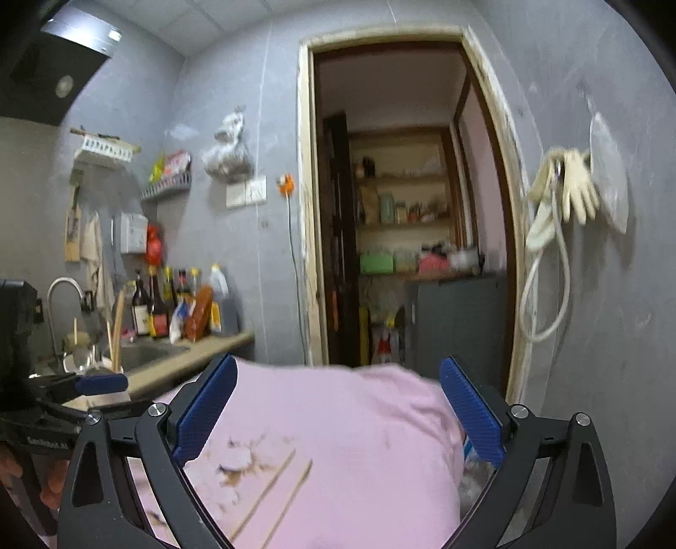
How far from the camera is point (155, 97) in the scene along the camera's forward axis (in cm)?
83.1

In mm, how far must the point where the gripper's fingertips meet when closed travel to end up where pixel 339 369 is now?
400

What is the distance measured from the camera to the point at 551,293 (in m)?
0.626

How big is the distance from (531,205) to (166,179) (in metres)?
1.345

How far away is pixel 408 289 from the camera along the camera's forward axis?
1.380 metres

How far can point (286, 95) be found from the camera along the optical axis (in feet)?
2.650

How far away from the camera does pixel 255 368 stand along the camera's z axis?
54.5cm

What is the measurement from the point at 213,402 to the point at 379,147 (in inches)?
92.51

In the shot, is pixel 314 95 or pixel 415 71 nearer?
pixel 314 95

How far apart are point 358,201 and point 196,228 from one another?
1425mm

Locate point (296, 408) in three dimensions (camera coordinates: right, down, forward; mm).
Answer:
(-63, 205, 385)

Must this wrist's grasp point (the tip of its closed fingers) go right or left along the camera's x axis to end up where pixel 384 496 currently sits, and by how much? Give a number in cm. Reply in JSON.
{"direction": "right", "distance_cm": 4.8}

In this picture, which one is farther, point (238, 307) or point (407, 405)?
point (238, 307)

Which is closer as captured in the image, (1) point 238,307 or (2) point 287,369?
(2) point 287,369

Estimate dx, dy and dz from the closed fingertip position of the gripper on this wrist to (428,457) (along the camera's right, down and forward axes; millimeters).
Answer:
(107, 170, 110)

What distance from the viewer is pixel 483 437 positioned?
0.067m

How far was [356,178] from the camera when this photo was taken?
200.4cm

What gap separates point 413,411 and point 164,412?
0.342m

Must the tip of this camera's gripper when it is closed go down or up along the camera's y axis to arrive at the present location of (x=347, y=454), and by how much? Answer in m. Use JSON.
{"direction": "down", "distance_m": 0.176}

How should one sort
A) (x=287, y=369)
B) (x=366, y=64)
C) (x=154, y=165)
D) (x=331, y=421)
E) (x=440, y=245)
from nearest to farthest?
1. (x=331, y=421)
2. (x=287, y=369)
3. (x=154, y=165)
4. (x=366, y=64)
5. (x=440, y=245)

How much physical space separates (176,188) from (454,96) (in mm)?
1947

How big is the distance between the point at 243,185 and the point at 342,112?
1302 mm

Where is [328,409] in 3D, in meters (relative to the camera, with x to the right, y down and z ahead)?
(-0.012, 0.201, 0.377)

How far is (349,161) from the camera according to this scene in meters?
1.690

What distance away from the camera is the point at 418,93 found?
1638mm

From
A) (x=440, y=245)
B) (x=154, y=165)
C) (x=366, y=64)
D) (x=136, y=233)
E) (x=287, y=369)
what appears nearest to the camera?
(x=287, y=369)

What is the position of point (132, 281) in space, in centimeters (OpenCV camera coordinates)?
(-86.4, -0.4, 85.6)
